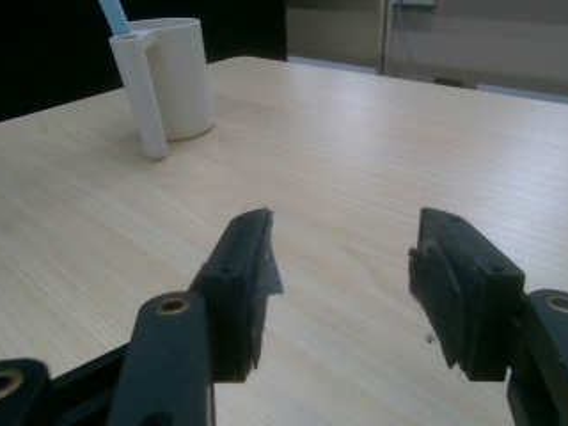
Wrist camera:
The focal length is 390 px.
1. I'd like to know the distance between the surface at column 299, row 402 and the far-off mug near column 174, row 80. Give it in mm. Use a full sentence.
Taking depth into account, the surface at column 299, row 402 and the far-off mug near column 174, row 80 are 284 mm apart.
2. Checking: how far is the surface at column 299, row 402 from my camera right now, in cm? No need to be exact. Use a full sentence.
From the lens, the surface at column 299, row 402 is about 15 cm away.
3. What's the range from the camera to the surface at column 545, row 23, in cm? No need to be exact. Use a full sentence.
The surface at column 545, row 23 appears at a camera distance of 121 cm.
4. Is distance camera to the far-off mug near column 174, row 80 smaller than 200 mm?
no
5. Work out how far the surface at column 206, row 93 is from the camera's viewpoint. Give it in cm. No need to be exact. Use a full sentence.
Seen from the camera, the surface at column 206, row 93 lies at a depth of 37 cm.
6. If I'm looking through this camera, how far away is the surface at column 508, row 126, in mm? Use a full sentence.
The camera sees the surface at column 508, row 126 at a depth of 350 mm.
